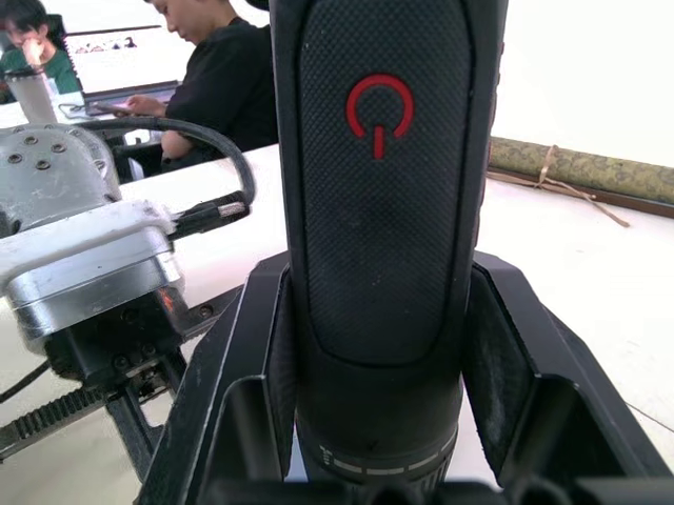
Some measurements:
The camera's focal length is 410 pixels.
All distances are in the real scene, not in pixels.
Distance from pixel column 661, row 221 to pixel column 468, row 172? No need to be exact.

Around 20 inches.

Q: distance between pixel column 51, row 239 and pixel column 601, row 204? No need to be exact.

Best guess: 22 inches.

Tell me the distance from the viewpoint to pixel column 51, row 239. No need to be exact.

Pixel column 51, row 239 sits about 4 inches away.

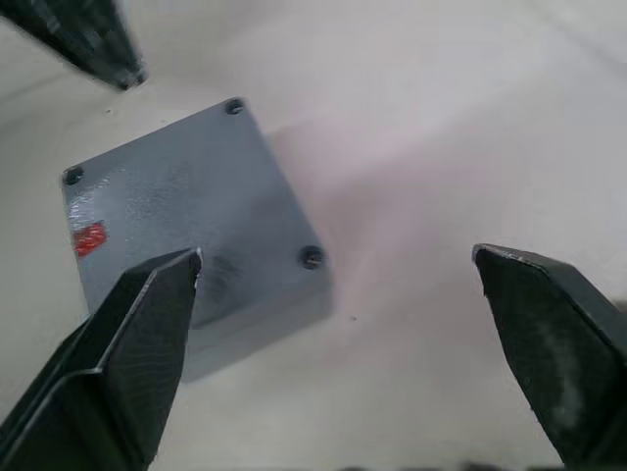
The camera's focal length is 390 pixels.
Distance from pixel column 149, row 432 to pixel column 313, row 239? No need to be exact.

Around 3 inches.

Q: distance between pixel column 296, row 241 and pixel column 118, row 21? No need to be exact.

Best guess: 3 inches.

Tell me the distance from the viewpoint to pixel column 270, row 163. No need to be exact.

Pixel column 270, row 163 sits about 6 inches away.

